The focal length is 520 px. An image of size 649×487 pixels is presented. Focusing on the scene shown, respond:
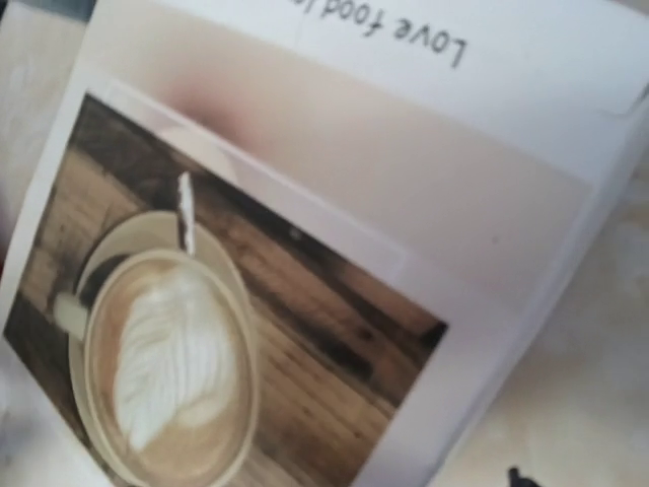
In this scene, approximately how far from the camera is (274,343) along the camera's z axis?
107mm

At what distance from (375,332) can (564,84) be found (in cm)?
5.7

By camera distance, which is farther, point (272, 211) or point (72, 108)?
point (72, 108)

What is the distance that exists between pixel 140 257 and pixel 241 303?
0.123ft

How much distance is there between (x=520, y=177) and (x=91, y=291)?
0.119 metres

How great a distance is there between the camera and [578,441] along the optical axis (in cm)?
11.2

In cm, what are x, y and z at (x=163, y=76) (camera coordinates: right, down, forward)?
(-4.2, -4.5, 13.3)

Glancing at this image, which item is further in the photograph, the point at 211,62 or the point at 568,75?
the point at 211,62

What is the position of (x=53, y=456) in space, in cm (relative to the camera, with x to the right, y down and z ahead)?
(-8.5, 6.8, 14.7)

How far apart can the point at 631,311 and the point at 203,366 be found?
0.101 meters

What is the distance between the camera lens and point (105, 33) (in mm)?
148

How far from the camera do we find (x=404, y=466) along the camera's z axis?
9.4 cm

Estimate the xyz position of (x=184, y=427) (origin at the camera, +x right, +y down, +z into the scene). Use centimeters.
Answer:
(-3.2, 4.4, 11.8)

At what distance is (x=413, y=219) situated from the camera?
0.096 m

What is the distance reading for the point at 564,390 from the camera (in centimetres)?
11.6

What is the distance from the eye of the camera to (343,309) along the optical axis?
100 mm

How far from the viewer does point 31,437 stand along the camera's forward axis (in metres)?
0.153

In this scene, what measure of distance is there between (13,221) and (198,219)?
0.151m

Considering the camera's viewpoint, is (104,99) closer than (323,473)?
No

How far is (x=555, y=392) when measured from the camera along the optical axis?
116mm
